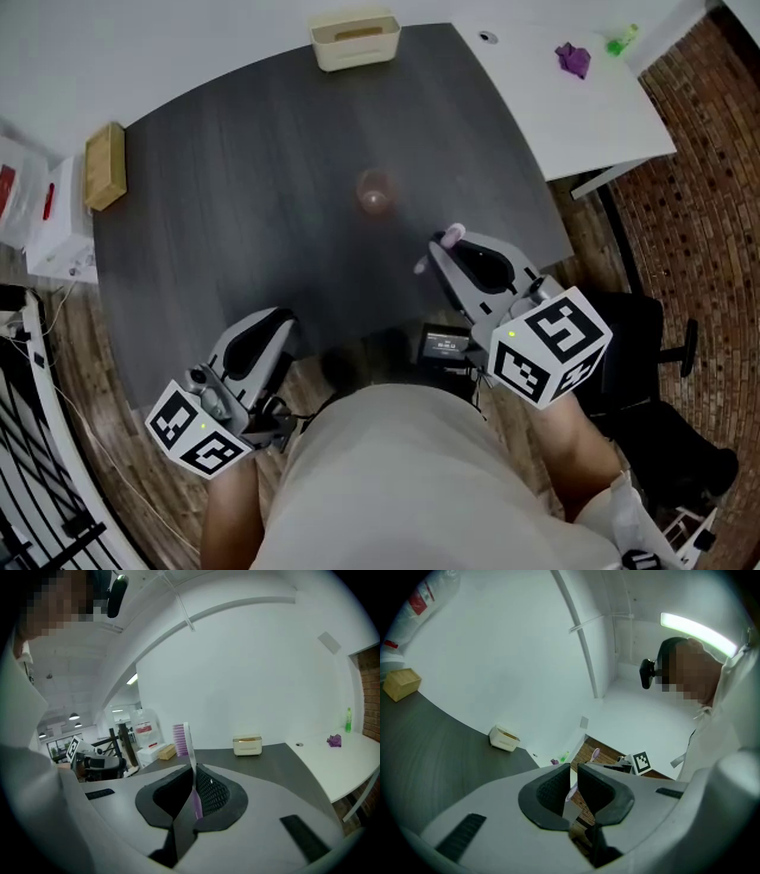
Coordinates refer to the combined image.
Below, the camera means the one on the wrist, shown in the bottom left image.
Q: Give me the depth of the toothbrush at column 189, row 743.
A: 0.100 m
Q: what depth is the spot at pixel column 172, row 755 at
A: 0.829 m
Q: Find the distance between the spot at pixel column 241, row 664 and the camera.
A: 0.566 m
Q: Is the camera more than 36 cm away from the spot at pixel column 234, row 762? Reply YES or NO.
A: YES
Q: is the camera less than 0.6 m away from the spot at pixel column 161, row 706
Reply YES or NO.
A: NO
